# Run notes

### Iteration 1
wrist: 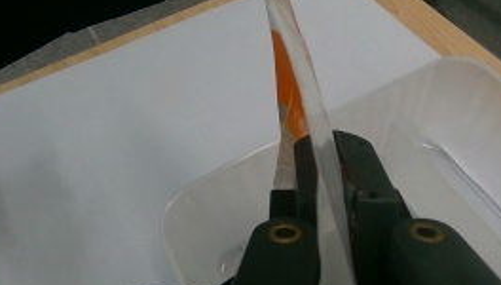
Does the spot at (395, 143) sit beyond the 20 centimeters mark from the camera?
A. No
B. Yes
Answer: B

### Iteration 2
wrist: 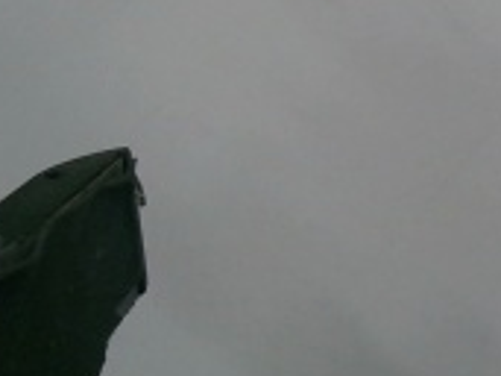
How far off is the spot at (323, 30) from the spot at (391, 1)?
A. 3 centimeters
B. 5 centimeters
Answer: A
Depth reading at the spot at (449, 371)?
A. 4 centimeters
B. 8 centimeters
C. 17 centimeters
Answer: C
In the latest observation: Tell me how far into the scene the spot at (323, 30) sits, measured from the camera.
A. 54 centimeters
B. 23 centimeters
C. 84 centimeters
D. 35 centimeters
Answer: B
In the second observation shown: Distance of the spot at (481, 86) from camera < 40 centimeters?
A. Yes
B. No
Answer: A
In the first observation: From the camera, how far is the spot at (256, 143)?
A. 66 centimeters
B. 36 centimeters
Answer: B
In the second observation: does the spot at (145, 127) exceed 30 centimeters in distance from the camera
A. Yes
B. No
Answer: B
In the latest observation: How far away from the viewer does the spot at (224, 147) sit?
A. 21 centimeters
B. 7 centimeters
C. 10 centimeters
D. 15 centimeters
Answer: A
